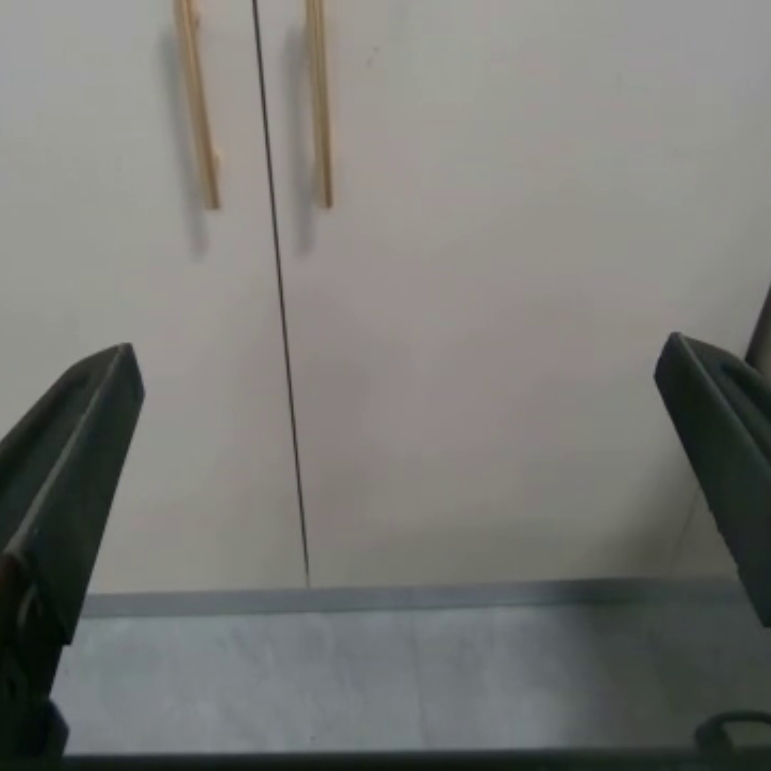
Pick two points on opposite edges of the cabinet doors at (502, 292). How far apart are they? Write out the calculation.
Real span ≈ 38.9 cm
Opposite edges: (283, 292), (765, 292)
Apparent span = 765 − 283 = 482 px
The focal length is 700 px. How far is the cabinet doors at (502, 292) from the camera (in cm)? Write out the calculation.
Depth = focal length × real span ÷ apparent span = 700 × 38.9 ÷ 482 = 56.5 cm
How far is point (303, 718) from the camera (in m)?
0.744
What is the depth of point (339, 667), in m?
0.784
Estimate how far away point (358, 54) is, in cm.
44.9
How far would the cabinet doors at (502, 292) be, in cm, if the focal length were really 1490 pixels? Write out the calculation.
Depth = focal length × real span ÷ apparent span = 1490 × 38.9 ÷ 482 = 120.3 cm
